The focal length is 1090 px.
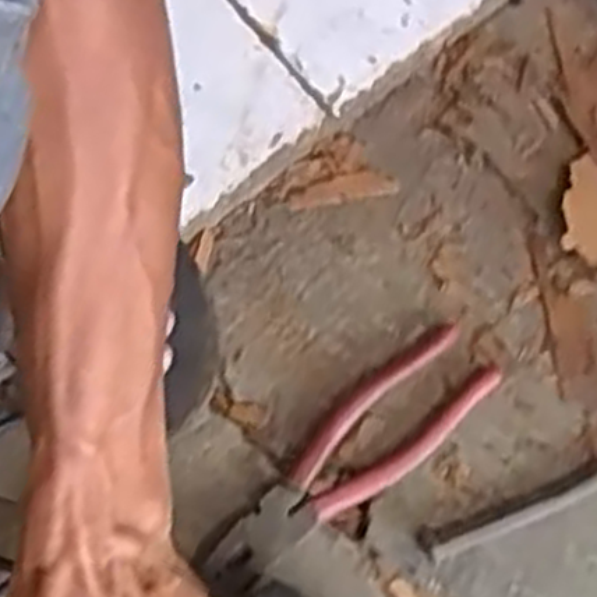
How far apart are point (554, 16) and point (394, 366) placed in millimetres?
238

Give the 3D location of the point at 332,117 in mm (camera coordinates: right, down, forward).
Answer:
(20, -105, 629)

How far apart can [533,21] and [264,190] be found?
194 mm

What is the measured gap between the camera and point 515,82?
640 mm

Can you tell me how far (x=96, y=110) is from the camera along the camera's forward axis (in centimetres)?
38.0

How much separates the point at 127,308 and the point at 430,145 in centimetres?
29.1

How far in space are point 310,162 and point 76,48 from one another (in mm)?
270

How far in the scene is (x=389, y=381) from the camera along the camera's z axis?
59.5 cm

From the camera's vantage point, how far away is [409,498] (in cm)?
58.4

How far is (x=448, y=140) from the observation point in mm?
635

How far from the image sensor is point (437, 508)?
0.582 m

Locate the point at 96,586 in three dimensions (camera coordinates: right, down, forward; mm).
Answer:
(-74, 105, 402)

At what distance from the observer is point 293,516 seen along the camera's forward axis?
57.6 centimetres

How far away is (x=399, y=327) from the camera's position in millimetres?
616

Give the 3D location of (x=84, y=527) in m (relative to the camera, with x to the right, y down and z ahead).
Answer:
(-0.078, 0.083, 0.399)

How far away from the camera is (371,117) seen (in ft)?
2.105
